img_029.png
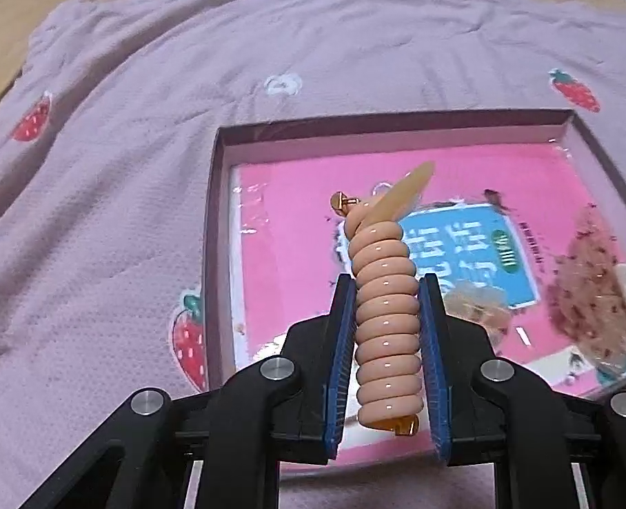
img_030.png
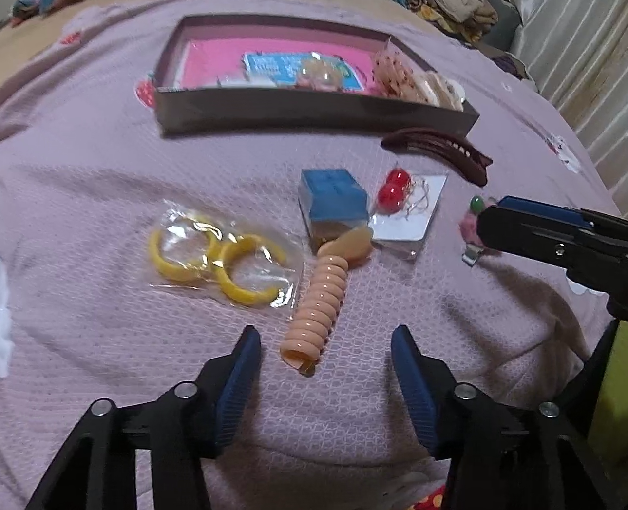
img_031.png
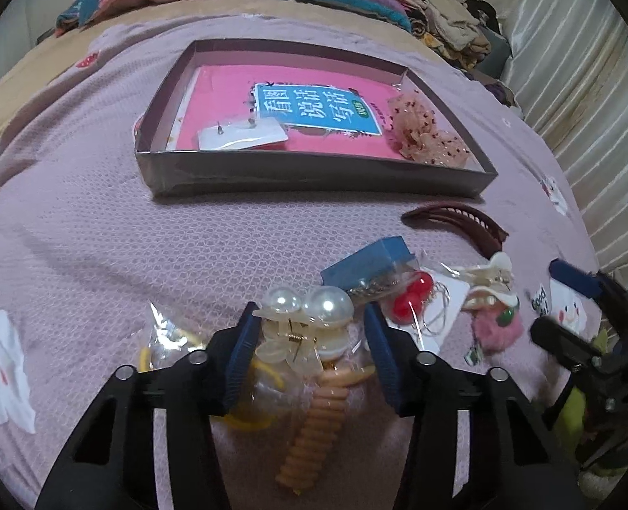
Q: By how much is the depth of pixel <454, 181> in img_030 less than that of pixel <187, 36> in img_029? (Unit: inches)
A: 6.8 inches
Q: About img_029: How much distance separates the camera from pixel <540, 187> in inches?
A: 12.1 inches
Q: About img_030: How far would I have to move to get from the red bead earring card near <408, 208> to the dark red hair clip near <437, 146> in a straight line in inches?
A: 3.8 inches
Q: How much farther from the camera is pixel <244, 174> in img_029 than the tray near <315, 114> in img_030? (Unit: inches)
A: 3.8 inches
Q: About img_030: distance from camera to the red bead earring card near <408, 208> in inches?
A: 7.1 inches
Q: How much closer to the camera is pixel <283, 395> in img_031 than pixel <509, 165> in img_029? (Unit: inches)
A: 8.1 inches
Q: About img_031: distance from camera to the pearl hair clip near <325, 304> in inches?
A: 4.4 inches
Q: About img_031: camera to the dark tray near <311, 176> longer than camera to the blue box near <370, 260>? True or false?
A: true
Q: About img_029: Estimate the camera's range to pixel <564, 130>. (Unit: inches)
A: 12.6 inches
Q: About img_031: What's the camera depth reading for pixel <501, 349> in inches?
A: 5.5 inches
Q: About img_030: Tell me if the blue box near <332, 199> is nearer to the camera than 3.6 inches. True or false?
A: false
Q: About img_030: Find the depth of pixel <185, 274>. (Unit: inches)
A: 5.4 inches
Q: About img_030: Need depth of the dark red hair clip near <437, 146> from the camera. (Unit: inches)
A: 9.1 inches
